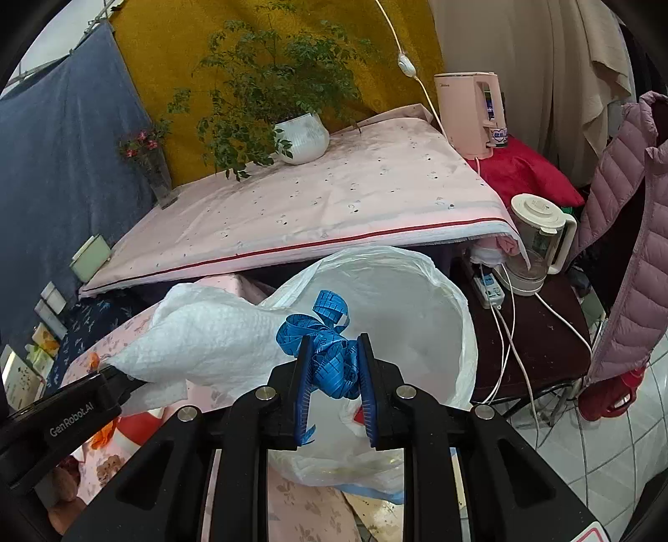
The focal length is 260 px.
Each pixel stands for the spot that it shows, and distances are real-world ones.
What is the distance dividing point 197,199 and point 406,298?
812 mm

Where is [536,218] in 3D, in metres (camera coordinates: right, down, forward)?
(0.404, -0.124, 0.395)

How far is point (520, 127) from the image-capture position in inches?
26.15

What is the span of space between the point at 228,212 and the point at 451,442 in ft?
2.00

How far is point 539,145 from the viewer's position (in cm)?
68.4

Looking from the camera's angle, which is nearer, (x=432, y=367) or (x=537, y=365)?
(x=432, y=367)

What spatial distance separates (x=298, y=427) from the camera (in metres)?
0.07

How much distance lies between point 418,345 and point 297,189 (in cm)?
39.7

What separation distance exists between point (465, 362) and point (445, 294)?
0.08 meters

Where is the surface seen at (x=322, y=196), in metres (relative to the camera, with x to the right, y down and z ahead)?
(-0.025, -0.153, 0.456)

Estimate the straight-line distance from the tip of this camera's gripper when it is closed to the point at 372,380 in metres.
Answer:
0.04

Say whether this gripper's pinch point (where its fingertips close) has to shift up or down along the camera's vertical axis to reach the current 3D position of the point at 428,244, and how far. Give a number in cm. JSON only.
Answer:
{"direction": "up", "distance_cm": 8.2}

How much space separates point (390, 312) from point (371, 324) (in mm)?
43

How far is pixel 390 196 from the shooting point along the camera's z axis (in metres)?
0.38

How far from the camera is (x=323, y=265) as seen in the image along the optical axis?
324 millimetres

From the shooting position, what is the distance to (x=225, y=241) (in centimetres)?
43.2

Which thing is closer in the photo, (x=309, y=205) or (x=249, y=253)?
(x=249, y=253)

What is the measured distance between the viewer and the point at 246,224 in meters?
0.46

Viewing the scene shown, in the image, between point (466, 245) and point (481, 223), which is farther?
point (466, 245)

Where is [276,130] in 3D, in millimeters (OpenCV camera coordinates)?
(-158, -398, 593)

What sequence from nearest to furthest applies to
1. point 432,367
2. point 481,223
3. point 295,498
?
point 295,498 → point 481,223 → point 432,367

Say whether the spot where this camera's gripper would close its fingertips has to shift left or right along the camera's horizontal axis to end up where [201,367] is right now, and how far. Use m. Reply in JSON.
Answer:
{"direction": "left", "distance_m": 0.083}

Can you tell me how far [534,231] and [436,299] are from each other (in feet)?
1.38

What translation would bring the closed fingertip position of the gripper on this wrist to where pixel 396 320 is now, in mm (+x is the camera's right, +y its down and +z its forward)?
(85, 20, 227)

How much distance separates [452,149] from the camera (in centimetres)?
47.4

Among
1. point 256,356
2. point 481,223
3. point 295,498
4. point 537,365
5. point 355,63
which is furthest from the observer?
point 355,63

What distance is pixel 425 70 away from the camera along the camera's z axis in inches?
22.06
